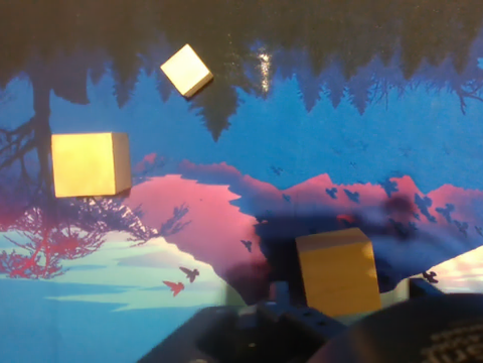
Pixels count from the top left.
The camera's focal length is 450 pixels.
**need width of the tiny whitish cube seen at (186,70)
Answer in m. Round it. Digits only.**
0.03

**will need to grip the browner cube seen at (338,271), how wide is it
Answer in m. Round it. Digits only.**
0.06

**Guess how far the small block is from the lens. Answer in m. Round it. Digits only.**
0.37

